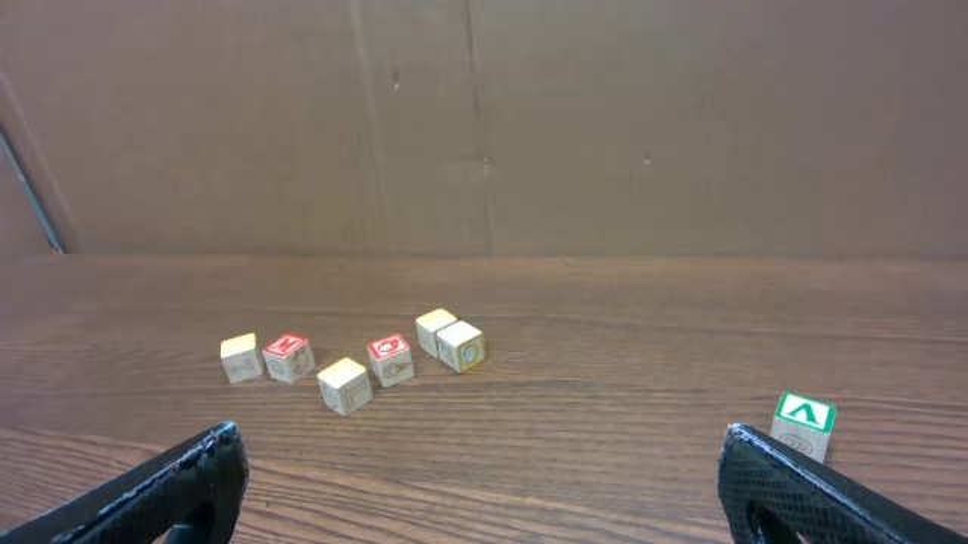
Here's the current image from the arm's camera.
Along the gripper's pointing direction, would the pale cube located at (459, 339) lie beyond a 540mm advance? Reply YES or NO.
NO
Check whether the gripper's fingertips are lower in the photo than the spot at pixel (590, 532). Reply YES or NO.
NO
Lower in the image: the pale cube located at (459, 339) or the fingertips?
the fingertips
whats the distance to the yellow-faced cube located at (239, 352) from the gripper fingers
413mm
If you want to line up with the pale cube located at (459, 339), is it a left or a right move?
left
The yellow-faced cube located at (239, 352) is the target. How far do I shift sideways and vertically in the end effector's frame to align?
left by 220mm; down by 182mm
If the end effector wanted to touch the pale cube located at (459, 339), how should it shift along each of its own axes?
left by 20mm; down by 161mm; forward by 291mm
